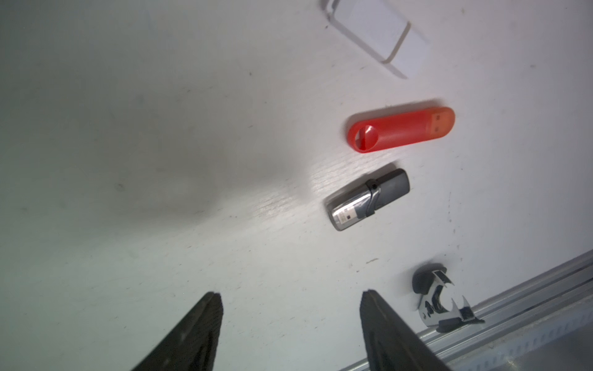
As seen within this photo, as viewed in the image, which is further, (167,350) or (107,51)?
(107,51)

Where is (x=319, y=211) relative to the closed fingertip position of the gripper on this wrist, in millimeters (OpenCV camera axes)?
(16, -33, 42)

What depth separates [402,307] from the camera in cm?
19.3

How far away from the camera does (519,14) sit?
11.2 centimetres

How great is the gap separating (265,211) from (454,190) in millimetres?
137

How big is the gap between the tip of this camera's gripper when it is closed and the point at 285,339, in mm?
114

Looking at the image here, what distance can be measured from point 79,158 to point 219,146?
0.067 metres

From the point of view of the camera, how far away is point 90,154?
0.102m

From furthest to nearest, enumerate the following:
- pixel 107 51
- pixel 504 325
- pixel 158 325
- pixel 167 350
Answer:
pixel 504 325 > pixel 158 325 > pixel 107 51 > pixel 167 350

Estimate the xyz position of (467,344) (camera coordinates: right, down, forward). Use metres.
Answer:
(0.201, 0.176, 0.241)

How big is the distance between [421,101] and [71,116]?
0.587 feet

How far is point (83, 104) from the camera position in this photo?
0.308 ft

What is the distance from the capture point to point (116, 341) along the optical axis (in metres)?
0.148

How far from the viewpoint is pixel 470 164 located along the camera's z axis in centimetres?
14.5

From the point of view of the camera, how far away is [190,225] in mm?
125

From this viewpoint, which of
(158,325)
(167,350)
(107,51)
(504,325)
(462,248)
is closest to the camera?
(167,350)

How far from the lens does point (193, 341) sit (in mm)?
70

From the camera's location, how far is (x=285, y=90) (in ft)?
0.349

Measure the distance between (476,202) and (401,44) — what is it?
13.0 centimetres

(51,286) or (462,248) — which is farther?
(462,248)

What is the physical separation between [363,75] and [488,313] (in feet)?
0.911

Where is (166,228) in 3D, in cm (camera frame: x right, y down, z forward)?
(-7.6, 2.5, 12.3)

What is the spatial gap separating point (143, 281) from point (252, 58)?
0.468 ft

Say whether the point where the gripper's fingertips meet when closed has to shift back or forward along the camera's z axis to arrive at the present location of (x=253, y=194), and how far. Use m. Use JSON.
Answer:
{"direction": "forward", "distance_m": 0.029}

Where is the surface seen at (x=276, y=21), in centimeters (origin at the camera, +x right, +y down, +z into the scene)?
(-0.8, -6.9, 9.5)

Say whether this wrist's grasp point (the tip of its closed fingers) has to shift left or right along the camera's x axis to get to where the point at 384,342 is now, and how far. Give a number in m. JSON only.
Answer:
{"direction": "right", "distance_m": 0.032}

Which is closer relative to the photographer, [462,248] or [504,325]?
[462,248]
